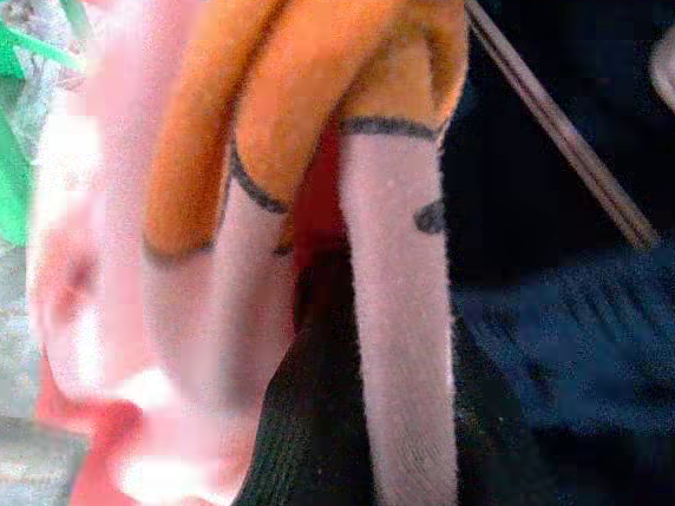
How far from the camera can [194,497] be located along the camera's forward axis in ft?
0.413

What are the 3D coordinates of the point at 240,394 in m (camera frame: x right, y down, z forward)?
(-0.017, 0.025, 0.083)

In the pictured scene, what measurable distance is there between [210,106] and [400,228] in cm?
2.9

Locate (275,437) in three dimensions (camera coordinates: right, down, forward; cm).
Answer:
(-0.8, 2.3, 5.9)

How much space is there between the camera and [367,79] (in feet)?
0.183

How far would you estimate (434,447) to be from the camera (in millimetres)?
56

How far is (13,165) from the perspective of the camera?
66.4 centimetres

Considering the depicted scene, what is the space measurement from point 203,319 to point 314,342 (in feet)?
0.066

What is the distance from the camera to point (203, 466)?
11.5cm

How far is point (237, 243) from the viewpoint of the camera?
6.4 cm

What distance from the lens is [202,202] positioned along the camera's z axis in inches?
2.62

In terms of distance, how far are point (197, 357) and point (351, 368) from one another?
0.030 m

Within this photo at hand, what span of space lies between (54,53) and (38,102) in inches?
4.65

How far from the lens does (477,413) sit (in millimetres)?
61

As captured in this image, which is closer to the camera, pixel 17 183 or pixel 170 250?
pixel 170 250

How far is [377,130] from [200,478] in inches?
4.06

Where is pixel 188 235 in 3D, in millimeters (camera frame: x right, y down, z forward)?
(-22, -3, 69)

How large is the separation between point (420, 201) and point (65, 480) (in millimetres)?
747

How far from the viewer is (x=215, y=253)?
0.226ft

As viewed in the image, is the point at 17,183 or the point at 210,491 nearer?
the point at 210,491

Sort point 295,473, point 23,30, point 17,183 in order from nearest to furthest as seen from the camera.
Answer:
point 295,473 < point 17,183 < point 23,30

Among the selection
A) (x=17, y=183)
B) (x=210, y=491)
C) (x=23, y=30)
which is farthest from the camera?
(x=23, y=30)
